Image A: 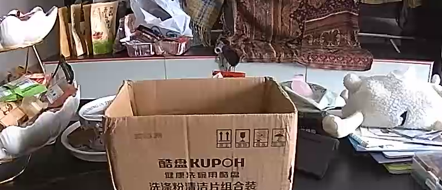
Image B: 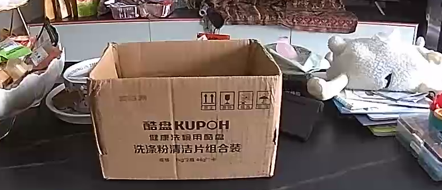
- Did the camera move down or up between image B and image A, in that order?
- up
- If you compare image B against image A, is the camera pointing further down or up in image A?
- up
